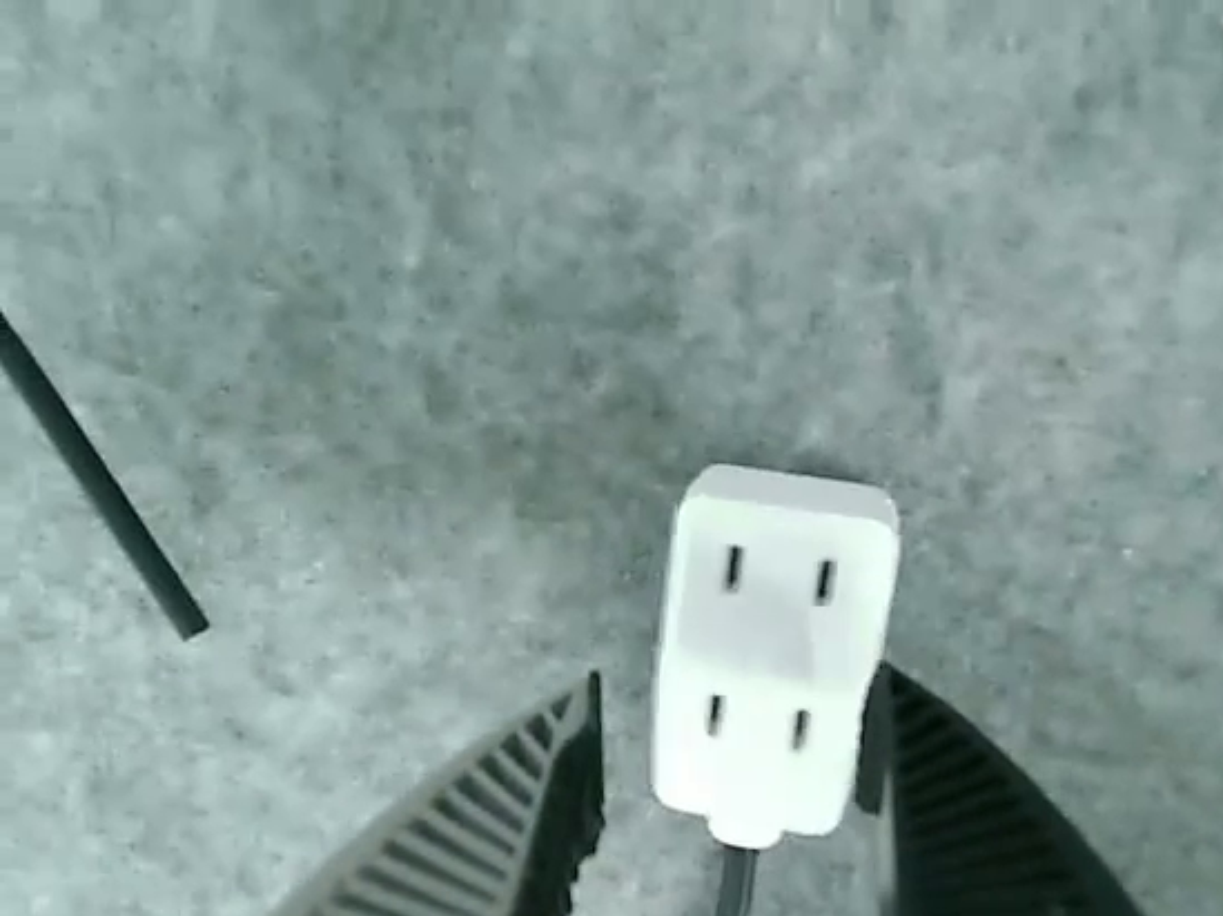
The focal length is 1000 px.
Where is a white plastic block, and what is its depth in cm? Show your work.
Position in the image: (780, 585)
Opposite edges: (743, 845), (795, 476)
Size in pixels = sqrt((795 - 743)^2 + (845 - 476)^2) = 373 px
Actual size: about 5.4 cm
Distance from the camera = focal length * actual size / size in pixels = 1000 * 5.4 / 373 = 14.5 cm
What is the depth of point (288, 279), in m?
0.15
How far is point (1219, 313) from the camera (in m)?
0.13
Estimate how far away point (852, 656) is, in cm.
13.4
